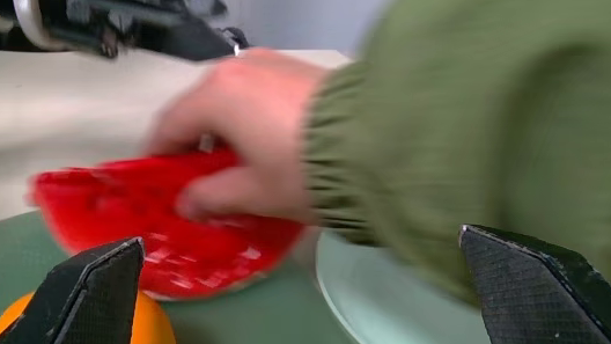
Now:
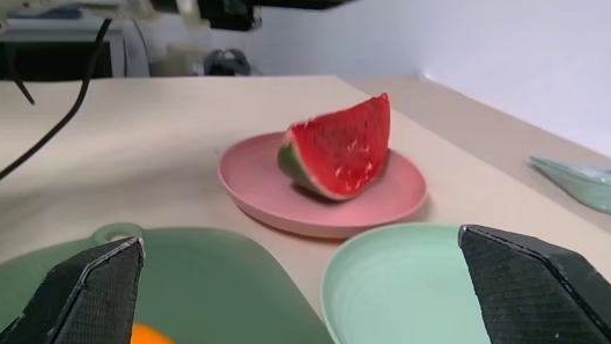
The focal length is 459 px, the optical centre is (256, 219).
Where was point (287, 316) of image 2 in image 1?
[280, 283]
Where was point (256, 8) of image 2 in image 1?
moved
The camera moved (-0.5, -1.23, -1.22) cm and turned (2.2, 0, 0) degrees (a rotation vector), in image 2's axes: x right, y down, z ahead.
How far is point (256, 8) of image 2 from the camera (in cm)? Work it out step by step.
Same point in image 1: it moved, so can't triangulate
Estimated depth ≈ 28.3 cm
